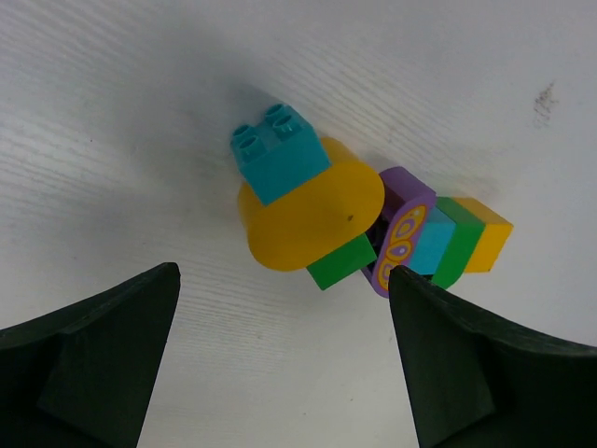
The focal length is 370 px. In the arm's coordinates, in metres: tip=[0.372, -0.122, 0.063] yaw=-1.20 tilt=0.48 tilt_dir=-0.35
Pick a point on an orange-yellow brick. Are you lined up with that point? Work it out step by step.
Orange-yellow brick: at (498, 229)
Going straight down, the gripper lands at: (273, 255)
Gap right in the picture ≈ 0.121 m
Gap up in the picture ≈ -0.005 m, ignoring height (the point only appears above the landing spot because of the viewpoint)
Picture right, in the arm's axes = (cos(yaw), sin(yaw)) = (cos(-1.20), sin(-1.20)) = (0.362, -0.932)
Picture up, in the arm's axes = (-sin(yaw), cos(yaw)) = (0.932, 0.362)
Move = gap right × picture right + gap up × picture up = 0.121 × (0.362, -0.932) + (-0.005) × (0.932, 0.362) = (0.039, -0.115) m
New position = tip + move = (0.372, -0.122) + (0.039, -0.115) = (0.411, -0.237) m
Length of the move = √(0.039² + (-0.115)²) = 0.121 m
Lined up (within 0.02 m)? 0.121 ≥ 0.02, so no
